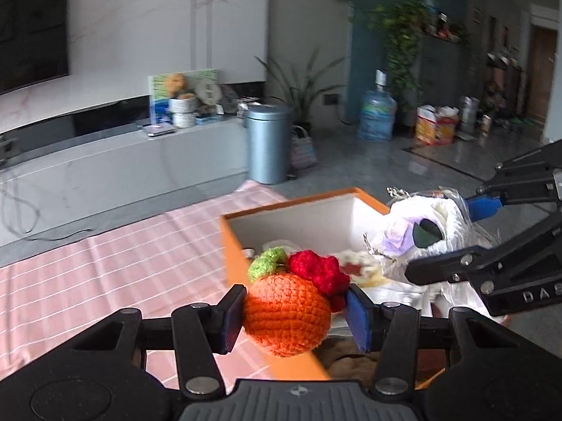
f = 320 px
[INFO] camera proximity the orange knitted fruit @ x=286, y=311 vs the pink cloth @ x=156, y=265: The orange knitted fruit
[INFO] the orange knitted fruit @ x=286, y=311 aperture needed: 3.5 cm
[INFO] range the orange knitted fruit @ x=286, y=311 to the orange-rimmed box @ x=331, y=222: 35.4 cm
